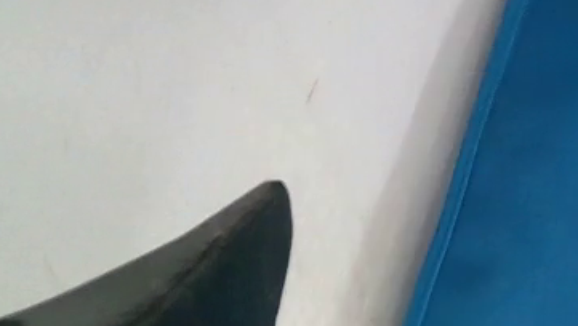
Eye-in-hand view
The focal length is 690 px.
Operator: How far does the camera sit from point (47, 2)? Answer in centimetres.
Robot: 22.5
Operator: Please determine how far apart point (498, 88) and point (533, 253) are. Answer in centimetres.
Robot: 6.4
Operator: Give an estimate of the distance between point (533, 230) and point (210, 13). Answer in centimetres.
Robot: 13.2
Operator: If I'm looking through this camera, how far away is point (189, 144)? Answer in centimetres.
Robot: 23.7
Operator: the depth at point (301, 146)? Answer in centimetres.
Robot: 23.3
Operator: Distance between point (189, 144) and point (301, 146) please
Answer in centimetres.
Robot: 3.6
